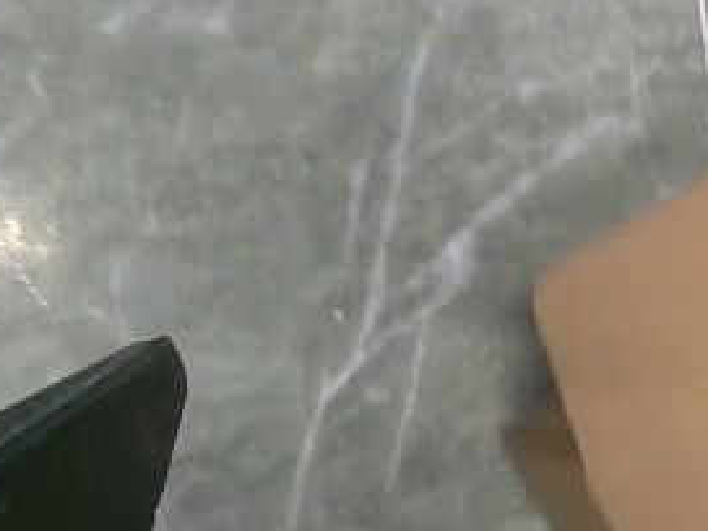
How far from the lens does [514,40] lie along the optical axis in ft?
1.19

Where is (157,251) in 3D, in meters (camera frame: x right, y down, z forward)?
(-0.059, -0.004, 0.323)

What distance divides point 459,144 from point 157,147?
101mm

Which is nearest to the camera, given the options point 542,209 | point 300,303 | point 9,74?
point 9,74

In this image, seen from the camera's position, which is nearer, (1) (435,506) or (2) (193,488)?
(2) (193,488)

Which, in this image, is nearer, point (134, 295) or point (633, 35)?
point (134, 295)

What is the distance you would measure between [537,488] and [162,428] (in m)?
0.22

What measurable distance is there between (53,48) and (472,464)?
0.19 meters

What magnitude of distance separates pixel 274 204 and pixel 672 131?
0.16 meters

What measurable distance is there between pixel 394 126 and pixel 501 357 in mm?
88

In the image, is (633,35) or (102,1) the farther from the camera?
(633,35)

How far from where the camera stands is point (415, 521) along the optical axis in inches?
13.39

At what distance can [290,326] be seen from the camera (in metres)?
0.33

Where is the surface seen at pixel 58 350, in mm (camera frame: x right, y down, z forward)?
(-85, 25, 313)

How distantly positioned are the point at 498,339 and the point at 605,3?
0.14 metres

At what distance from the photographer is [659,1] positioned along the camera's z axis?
38.4cm

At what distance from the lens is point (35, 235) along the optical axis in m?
0.31

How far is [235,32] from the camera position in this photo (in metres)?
0.33

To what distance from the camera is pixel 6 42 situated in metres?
0.32

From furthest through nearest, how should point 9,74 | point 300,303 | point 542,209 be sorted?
1. point 542,209
2. point 300,303
3. point 9,74

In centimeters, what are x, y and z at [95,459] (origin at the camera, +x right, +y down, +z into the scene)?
(-3.0, 2.3, 12.6)

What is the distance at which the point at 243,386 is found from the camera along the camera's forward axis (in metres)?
0.33

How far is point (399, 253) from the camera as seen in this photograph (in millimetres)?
345
